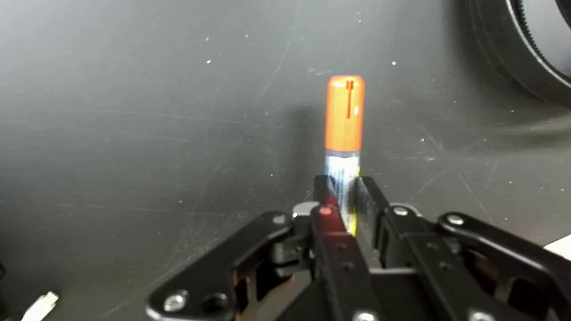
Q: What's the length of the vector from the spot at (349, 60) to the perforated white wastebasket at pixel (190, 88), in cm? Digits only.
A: not in frame
Q: Estimate the distance from the camera to the spot at (470, 16). I need it in cm. Digits only.
A: 21.8
Q: Please determine how far apart the spot at (486, 85) and the spot at (21, 58) are. I need it in cm. Digits only.
A: 30.0
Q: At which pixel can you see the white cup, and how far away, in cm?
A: white cup not found
Q: From the camera, how far is the orange-red cap, in cm? Digits only.
A: 16.0
